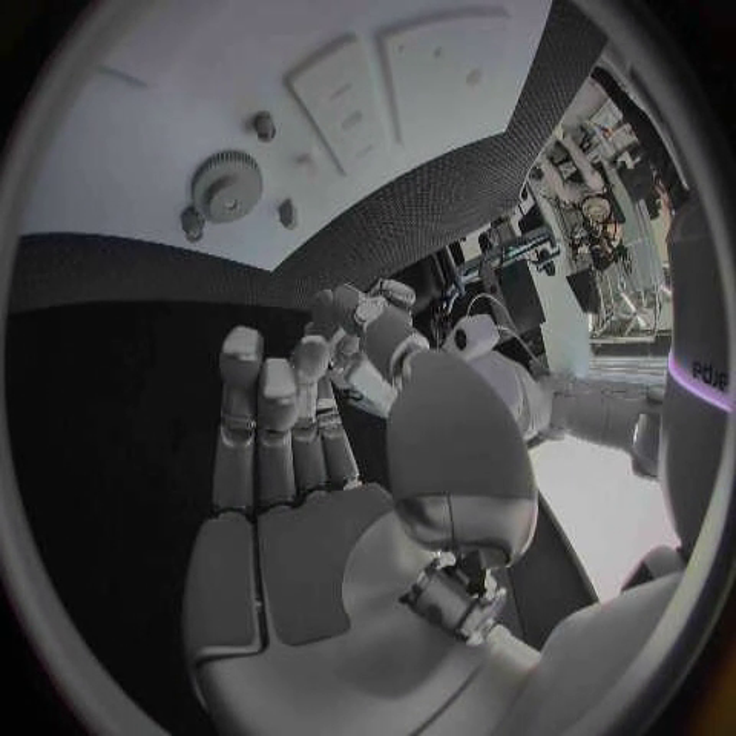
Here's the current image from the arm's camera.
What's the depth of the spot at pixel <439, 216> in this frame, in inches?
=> About 14.9 inches
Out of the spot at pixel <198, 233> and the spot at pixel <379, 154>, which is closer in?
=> The spot at pixel <198, 233>
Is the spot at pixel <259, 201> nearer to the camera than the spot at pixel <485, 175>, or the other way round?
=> The spot at pixel <259, 201>
